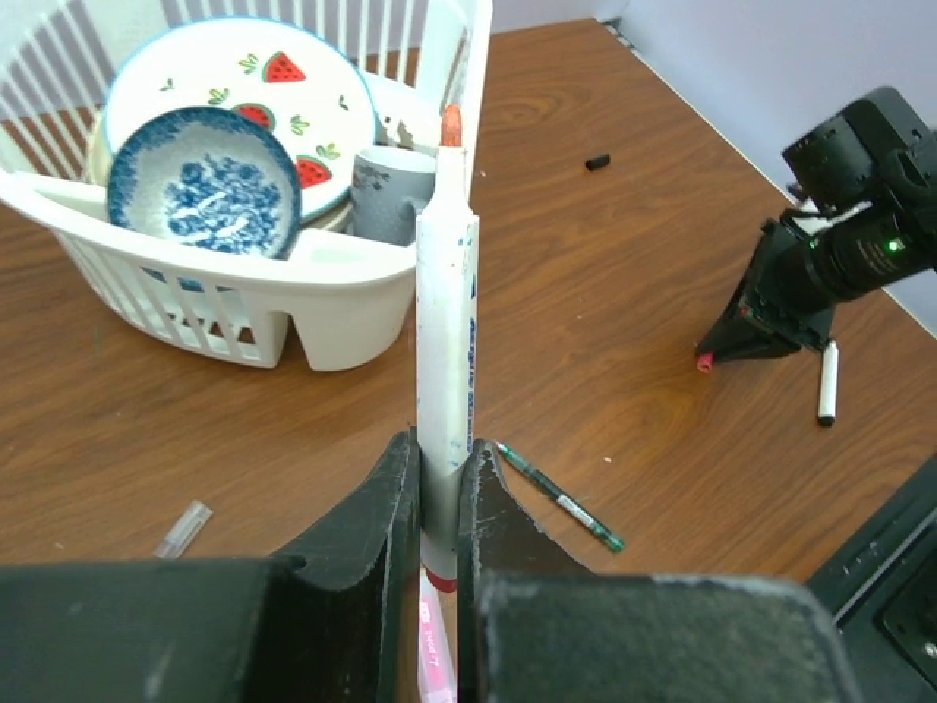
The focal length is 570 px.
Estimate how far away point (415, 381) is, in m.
0.464
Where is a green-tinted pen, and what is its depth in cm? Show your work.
Pixel: (590, 523)
Edge pixels: (495, 442), (621, 548)
Apparent size = √((621 − 495)² + (548 − 442)²) = 165 px
Real size ≈ 12.1 cm
Depth = focal length × real size ÷ apparent size = 570 × 12.1 ÷ 165 = 41.8 cm
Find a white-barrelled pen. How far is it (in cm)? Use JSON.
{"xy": [830, 366], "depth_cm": 56.1}
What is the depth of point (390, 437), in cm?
43.6
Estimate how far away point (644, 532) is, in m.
0.439
